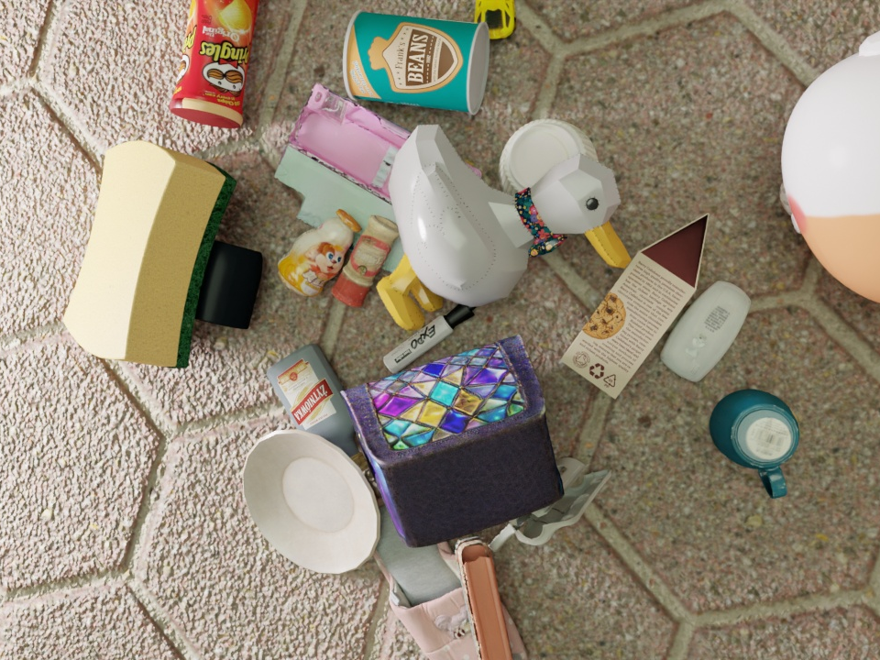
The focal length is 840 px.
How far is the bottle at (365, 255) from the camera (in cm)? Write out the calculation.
Opposite edges: (387, 219), (343, 303)
Physical size ≈ 11.1 cm
Apparent size = √((387 - 343)² + (303 - 219)²) = 95 px
Depth = focal length × physical size / apparent size = 840 × 11.1 / 95 = 98.1 cm
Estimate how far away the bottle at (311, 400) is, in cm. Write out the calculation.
Opposite edges: (297, 349), (364, 470)
Physical size ≈ 16.5 cm
Apparent size = √((364 - 297)² + (470 - 349)²) = 138 px
Depth = focal length × physical size / apparent size = 840 × 16.5 / 138 = 100.4 cm
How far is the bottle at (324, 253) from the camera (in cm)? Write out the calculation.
Opposite edges: (350, 215), (289, 289)
Physical size ≈ 11.3 cm
Apparent size = √((350 - 289)² + (289 - 215)²) = 96 px
Depth = focal length × physical size / apparent size = 840 × 11.3 / 96 = 98.9 cm
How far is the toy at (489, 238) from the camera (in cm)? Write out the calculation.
Opposite edges: (391, 202), (620, 202)
Physical size ≈ 24.2 cm
Apparent size = 620 - 391 = 229 px
Depth = focal length × physical size / apparent size = 840 × 24.2 / 229 = 88.8 cm
